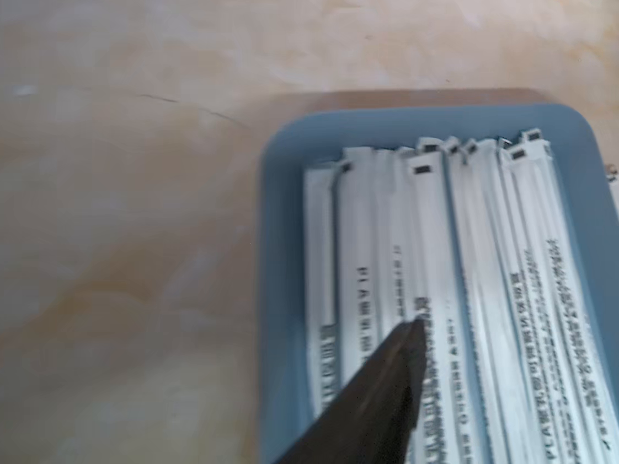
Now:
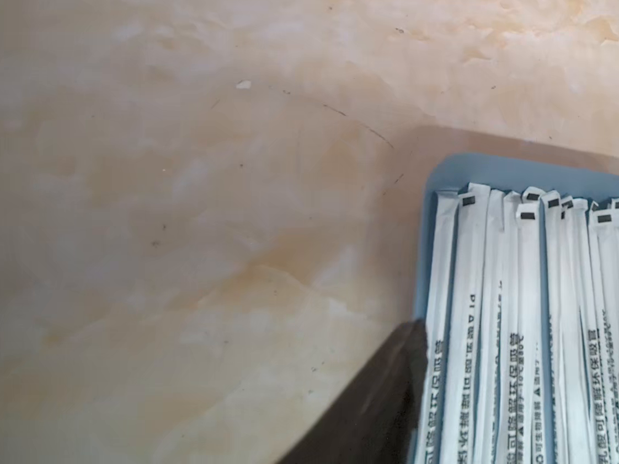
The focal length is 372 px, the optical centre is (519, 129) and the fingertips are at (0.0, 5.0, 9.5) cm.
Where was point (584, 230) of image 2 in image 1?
[496, 171]
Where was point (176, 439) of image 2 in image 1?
out of view
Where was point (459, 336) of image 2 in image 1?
[351, 314]
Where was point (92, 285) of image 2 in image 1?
out of view
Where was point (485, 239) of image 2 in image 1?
[373, 205]
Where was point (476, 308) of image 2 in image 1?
[370, 281]
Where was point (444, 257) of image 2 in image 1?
[321, 234]
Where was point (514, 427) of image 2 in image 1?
[430, 394]
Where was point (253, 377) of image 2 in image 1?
[92, 417]
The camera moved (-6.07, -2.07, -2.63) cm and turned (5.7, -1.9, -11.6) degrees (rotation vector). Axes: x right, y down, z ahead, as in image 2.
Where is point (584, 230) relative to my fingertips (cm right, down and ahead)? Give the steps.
Match in image 1: (496, 171)
Lens distortion: small
Without the rotation = (496, 171) rotated by (-5.7, 1.9, 11.6) degrees = (496, 204)
Shift in x = 496 − 584 = -88 px
Pixels from centre = 496 − 519 = -23 px
Depth = (focal length × move right − pixels from centre × move ahead) ÷ shift = (372 × (-6.07) − (-23) × (-2.63)) ÷ (-88) = (-2258.04 − 60.49) ÷ (-88) = -2318.53 ÷ (-88) = 26.3 cm
Right of the camera ≈ 4.6 cm
Down from the camera ≈ 6.7 cm
From the fingertips = (right, down, depth) − fingertips = (4.6, 6.7, 26.3) − (0.0, 5.0, 9.5) = (4.6, 1.7, 16.8) cm
Is that point where the fingertips would close? no
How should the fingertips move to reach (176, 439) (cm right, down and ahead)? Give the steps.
Match in image 1: out of view, so can't triangulate
Estimated depth ≈ 14.9 cm
Right of the camera ≈ -13.8 cm
Down from the camera ≈ 11.7 cm
From the fingertips = (right, down, depth) − fingertips = (-13.8, 11.7, 14.9) − (0.0, 5.0, 9.5) = (-13.8, 6.7, 5.4) cm
Is that point where the fingertips would close? no
